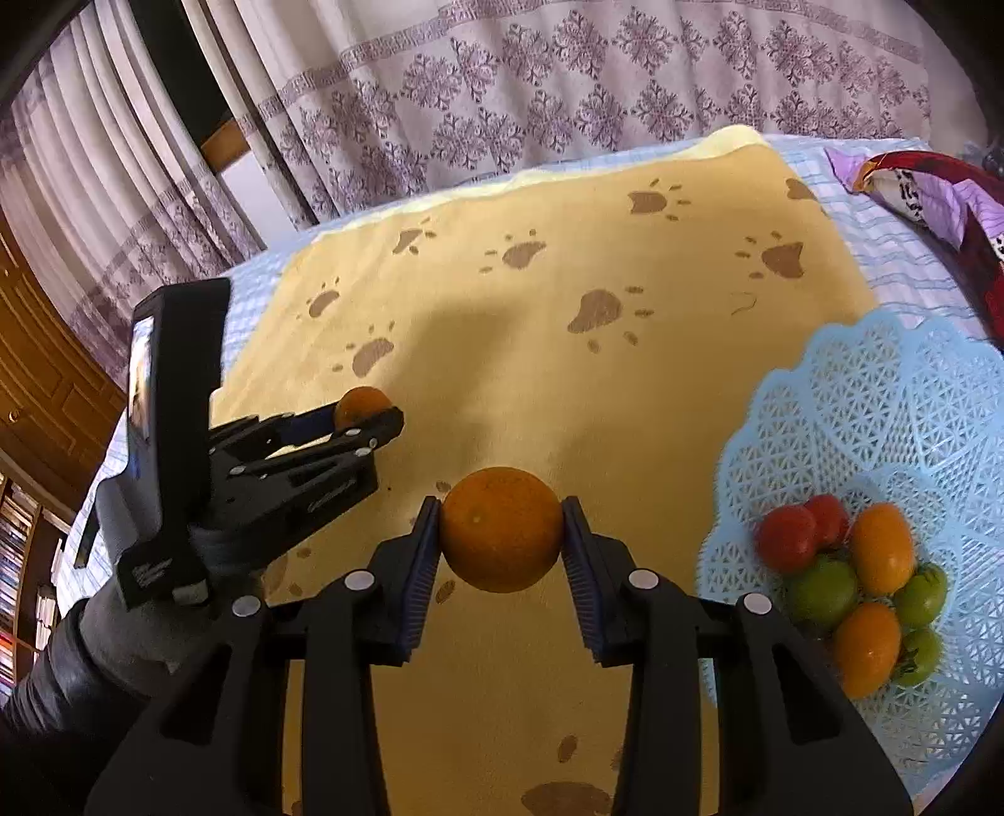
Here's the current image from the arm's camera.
1 cm wide hole, the orange at column 500, row 522 pass or not
(yes/no)

no

Depth to the orange at column 500, row 522, please.

10.1 cm or so.

what depth is the yellow paw-print blanket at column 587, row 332 at

The camera is 24.4 cm from the yellow paw-print blanket.

